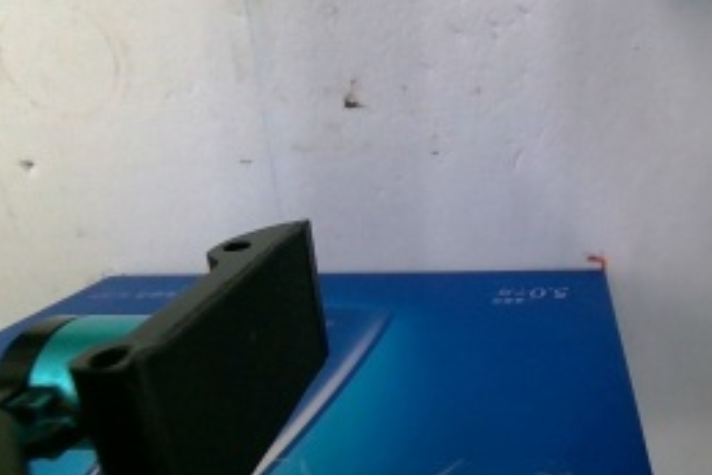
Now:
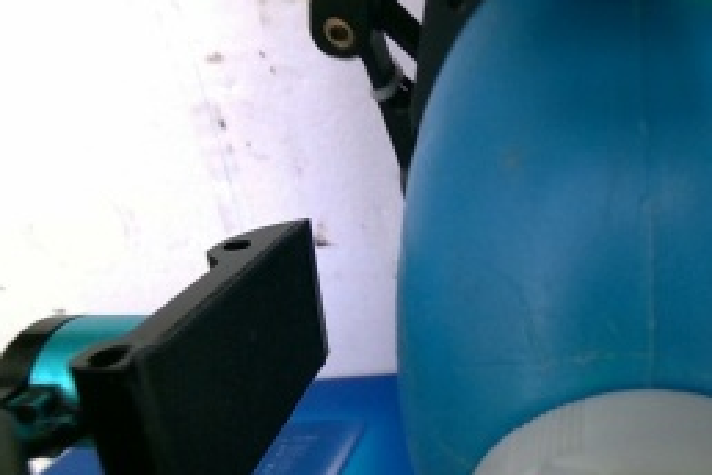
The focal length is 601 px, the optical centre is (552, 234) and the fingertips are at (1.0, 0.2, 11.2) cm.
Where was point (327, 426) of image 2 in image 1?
[347, 313]
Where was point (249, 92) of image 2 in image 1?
out of view
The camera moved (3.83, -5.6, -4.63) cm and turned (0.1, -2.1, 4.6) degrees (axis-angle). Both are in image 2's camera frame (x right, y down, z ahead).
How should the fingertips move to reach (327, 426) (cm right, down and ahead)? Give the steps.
In image 1: (347, 313)
Lens distortion: small
Corrected for the turn = (347, 313) rotated by (-0.1, 2.1, -4.6) degrees = (378, 328)
Shift in y = 328 - 426 = -98 px
Pixels from centre = 328 - 234 = 94 px
Depth = (focal length * move down - pixels from centre * move ahead) / shift = (601 * (-5.6) - 94 * (-4.63)) / (-98) = (-3365.6 - (-435.22)) / (-98) = -2930.38 / (-98) = 29.9 cm
Right of the camera = (x - centre x) * depth / focal length = (327 - 552) * 29.9 / 601 = -11.2 cm
Down from the camera = (y - centre y) * depth / focal length = (426 - 234) * 29.9 / 601 = 9.6 cm
From the fingertips = (right, down, depth) - fingertips = (-11.2, 9.6, 29.9) - (1.0, 0.2, 11.2) = (-12.2, 9.4, 18.7) cm
Is that point where the fingertips would close? no
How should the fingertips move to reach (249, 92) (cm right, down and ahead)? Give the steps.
In image 1: out of view, so can't triangulate
Estimated depth ~ 29.4 cm
Right of the camera = (x - centre x) * depth / focal length = (249 - 552) * 29.4 / 601 = -14.8 cm
Down from the camera = (y - centre y) * depth / focal length = (92 - 234) * 29.4 / 601 = -6.9 cm
From the fingertips = (right, down, depth) - fingertips = (-14.8, -6.9, 29.4) - (1.0, 0.2, 11.2) = (-15.8, -7.1, 18.2) cm
Is that point where the fingertips would close? no
